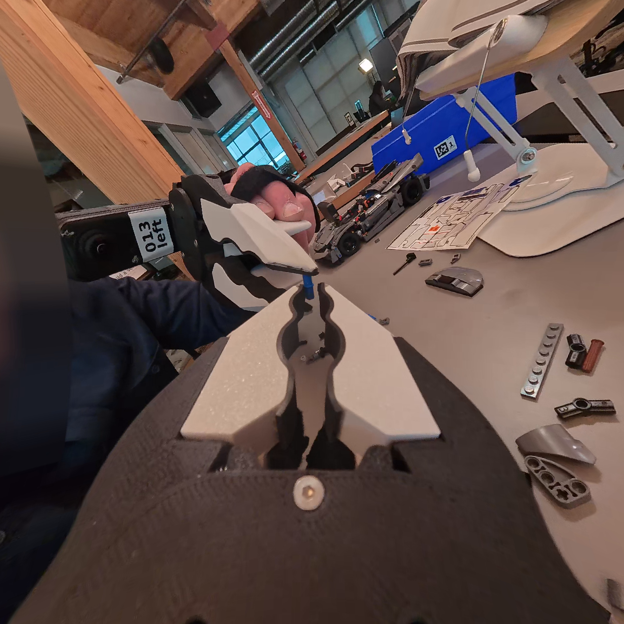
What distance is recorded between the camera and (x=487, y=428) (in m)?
0.07

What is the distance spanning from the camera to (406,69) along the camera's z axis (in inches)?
12.63

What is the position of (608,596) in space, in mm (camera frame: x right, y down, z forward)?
(117, 112, 103)

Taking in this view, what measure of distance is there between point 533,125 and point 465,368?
0.53 meters

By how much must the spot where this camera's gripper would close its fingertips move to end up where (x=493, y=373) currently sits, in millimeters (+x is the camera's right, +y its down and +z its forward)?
(135, 61, 43)

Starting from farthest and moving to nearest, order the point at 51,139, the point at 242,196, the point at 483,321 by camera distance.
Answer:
the point at 51,139 → the point at 483,321 → the point at 242,196

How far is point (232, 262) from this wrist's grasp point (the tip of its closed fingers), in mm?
74

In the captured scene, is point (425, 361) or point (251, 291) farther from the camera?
point (251, 291)

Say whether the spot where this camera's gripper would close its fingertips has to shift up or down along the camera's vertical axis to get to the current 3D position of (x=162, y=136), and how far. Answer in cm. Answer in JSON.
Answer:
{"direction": "up", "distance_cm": 260.1}

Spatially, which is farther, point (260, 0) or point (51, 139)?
point (260, 0)

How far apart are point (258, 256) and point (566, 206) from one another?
1.079 ft

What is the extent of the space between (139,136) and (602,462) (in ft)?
3.56

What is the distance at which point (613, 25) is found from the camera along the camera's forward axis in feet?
6.01

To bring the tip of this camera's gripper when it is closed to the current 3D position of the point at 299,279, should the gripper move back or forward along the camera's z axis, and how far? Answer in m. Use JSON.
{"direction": "forward", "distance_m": 0.040}

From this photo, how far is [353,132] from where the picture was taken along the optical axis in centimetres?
198.2

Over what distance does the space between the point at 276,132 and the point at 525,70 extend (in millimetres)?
5469

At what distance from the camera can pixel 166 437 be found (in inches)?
2.44

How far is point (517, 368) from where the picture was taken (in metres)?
0.19

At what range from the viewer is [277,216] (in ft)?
0.62

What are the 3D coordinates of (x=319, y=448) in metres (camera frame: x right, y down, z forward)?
(0.007, 0.123, 0.236)

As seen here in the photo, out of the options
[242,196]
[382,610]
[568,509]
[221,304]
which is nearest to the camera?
[382,610]

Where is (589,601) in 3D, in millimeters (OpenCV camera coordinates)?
(43, 45, 41)

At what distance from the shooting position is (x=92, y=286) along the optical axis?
1.206 ft

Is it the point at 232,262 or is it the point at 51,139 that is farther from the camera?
the point at 51,139

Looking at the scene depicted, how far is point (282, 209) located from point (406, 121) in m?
0.74

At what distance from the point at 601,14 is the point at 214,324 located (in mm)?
506

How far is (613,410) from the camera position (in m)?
0.14
